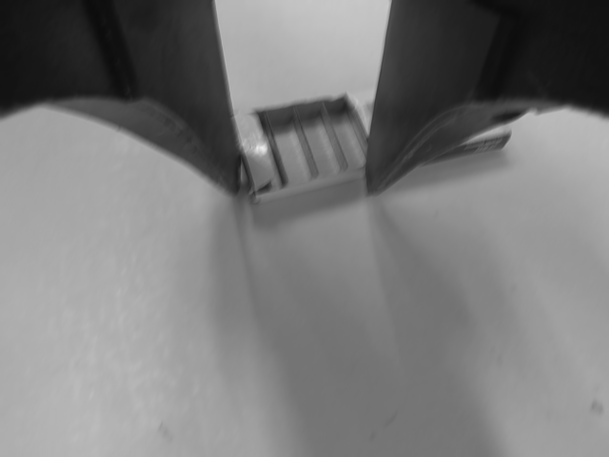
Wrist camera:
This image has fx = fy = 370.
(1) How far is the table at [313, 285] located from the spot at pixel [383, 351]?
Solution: I'd say 3.3cm.
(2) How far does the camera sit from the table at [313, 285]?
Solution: 13.3cm or so.
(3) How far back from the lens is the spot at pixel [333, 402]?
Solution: Roughly 11.8cm from the viewpoint.
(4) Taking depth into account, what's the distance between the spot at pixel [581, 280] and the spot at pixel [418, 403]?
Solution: Around 8.8cm.
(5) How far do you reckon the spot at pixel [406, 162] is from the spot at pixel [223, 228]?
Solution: Close to 6.9cm.
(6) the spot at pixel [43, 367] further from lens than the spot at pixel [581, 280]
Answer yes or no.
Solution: No.
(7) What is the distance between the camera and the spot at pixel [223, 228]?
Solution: 13.8cm.
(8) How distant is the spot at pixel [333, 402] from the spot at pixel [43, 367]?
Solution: approx 8.9cm
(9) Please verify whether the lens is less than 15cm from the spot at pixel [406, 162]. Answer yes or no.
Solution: Yes.
